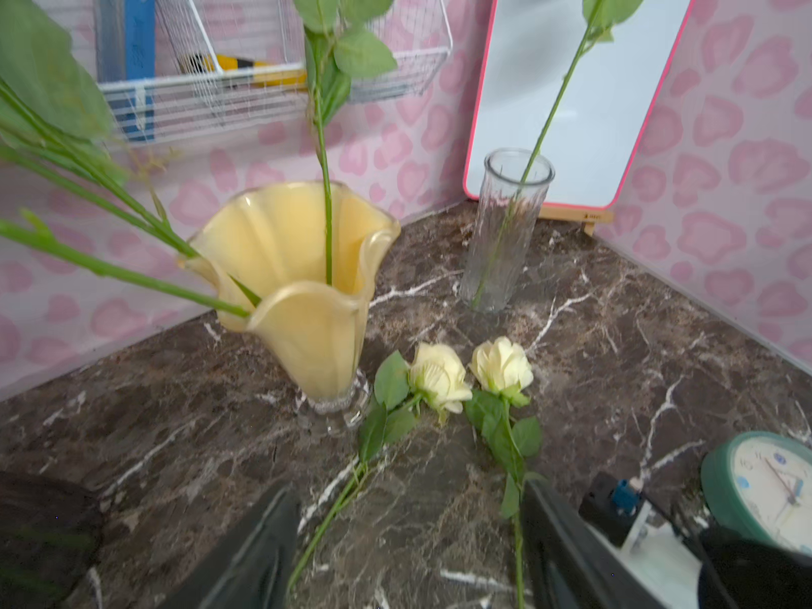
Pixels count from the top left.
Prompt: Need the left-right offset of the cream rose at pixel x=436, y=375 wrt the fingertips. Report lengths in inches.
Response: right by 1 inch

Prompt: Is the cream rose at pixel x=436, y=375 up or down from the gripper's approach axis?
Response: down

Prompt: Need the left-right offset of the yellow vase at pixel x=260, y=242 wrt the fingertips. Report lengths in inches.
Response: left by 5 inches

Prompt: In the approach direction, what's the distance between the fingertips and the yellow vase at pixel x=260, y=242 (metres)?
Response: approximately 0.21 metres

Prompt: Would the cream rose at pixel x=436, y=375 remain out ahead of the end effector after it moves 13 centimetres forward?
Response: yep

